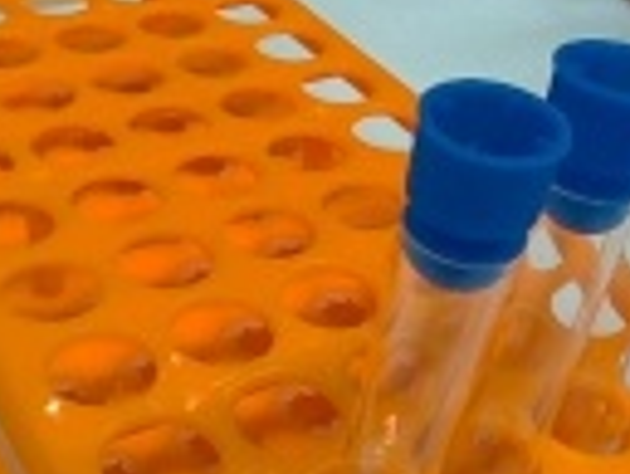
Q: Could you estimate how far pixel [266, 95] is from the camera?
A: The camera is separated from pixel [266, 95] by 0.257 m.
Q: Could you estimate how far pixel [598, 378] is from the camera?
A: The camera is separated from pixel [598, 378] by 0.168 m.
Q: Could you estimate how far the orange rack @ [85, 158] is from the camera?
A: The camera is separated from the orange rack @ [85, 158] by 0.235 m.
